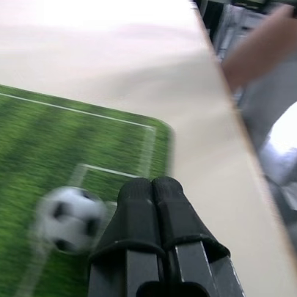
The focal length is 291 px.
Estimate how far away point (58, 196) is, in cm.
10.3
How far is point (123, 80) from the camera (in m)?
0.23
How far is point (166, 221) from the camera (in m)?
0.07
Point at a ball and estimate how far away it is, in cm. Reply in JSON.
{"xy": [70, 218], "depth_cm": 9.8}
